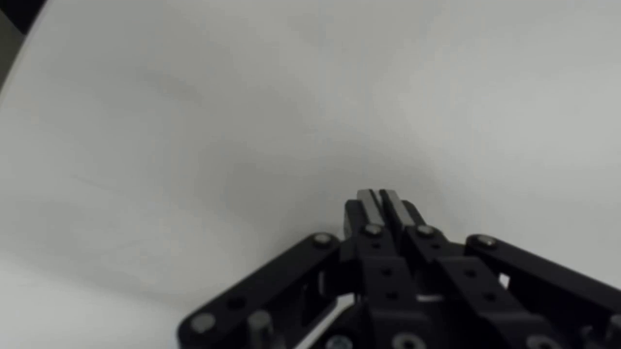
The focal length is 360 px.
- The point at x=505, y=156 from the point at x=577, y=34, distance, in cm? Round it.
- ~10 cm.
- depth of the point at x=536, y=16
Measure in cm. Round it.
- ~24 cm.
- In terms of depth, which comes first from the camera: the point at x=135, y=160 or the point at x=589, y=139?
- The point at x=135, y=160.
- What's the distance to the point at x=572, y=16 from the camera position, in cm? Round it.
- ~25 cm.
- What's the distance from my viewpoint to the point at x=70, y=160, in cm? Round it.
- ~18 cm.
- How far apart, point to point, are the point at x=589, y=139 and the point at x=70, y=160, in cm? Round it.
- ~36 cm.
- what is distance of the point at x=577, y=34 to the camera
Measure in cm. Round it.
- ~26 cm.
